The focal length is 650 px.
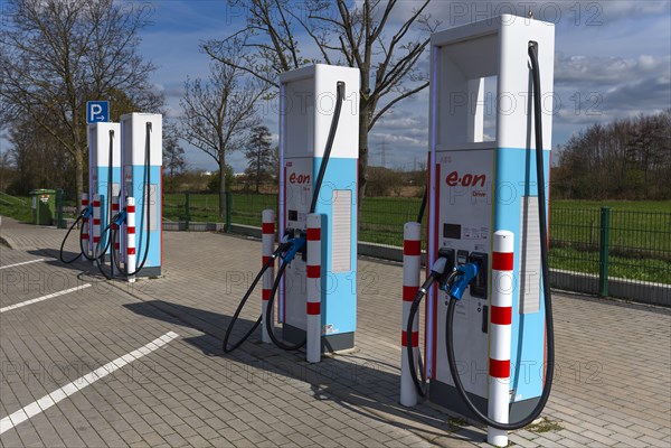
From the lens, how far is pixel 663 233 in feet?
30.0

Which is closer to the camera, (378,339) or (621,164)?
(378,339)

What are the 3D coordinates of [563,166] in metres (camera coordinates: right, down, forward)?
(10.62, -2.69, 30.53)

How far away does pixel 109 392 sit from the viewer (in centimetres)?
561

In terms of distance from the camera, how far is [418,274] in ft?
16.8

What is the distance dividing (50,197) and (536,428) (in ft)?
68.9

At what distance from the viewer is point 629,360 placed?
6727mm

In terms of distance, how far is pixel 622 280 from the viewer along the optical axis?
31.6ft

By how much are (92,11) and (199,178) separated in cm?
2021

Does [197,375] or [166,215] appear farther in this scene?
[166,215]

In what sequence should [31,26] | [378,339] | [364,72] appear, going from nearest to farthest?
1. [378,339]
2. [364,72]
3. [31,26]

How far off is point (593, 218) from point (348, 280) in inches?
195

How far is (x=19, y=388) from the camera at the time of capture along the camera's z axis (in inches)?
227

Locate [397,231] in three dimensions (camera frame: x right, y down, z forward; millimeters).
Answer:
(1382, 162, 14562)

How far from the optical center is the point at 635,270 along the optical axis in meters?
9.62

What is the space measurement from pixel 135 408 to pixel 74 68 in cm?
1919

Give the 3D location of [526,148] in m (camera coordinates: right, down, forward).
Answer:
(1.33, -0.53, 4.55)

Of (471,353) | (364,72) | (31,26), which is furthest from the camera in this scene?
(31,26)

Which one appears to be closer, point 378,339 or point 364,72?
point 378,339

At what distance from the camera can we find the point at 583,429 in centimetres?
481

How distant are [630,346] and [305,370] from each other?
369 centimetres

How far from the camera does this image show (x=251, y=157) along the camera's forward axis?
115 feet

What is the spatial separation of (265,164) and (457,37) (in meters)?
32.0
